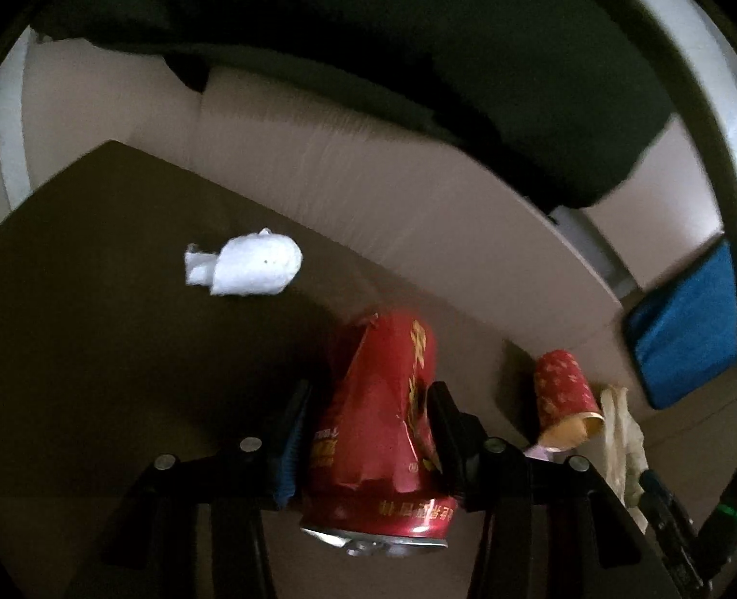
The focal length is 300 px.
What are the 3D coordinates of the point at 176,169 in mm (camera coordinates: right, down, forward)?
(-162, -111, 195)

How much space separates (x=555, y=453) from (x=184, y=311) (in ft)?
1.079

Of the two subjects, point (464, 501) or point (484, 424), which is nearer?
point (464, 501)

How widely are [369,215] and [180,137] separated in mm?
182

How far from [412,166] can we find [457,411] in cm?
16.1

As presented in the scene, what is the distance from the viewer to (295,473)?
0.254 ft

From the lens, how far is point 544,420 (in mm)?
204

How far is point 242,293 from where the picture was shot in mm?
158

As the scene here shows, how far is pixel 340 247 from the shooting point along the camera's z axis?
0.770 ft

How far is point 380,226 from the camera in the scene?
0.742 ft

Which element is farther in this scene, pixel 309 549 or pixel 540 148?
pixel 540 148

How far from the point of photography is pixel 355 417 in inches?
3.61

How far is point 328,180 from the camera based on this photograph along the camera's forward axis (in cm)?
20.6

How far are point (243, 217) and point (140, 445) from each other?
16.8 cm

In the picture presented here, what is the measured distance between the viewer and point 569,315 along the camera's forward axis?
0.809 ft

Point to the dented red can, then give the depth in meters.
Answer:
(380, 418), 0.091 meters

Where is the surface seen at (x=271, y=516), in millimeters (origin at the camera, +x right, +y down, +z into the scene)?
(-45, 99, 104)

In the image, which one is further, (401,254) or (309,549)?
(401,254)
